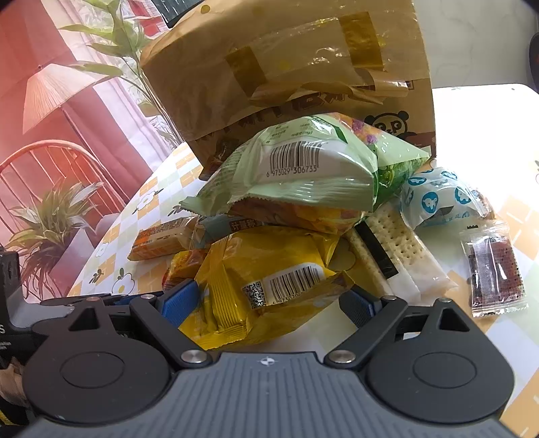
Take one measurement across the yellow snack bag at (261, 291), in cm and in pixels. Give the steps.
Real span ≈ 6.5 cm
Opposite edges: (242, 230), (275, 336)
Span in the image = √((275 - 242)² + (336 - 230)²) = 111 px
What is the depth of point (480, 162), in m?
0.198
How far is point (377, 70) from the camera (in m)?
0.180
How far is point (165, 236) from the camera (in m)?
0.297
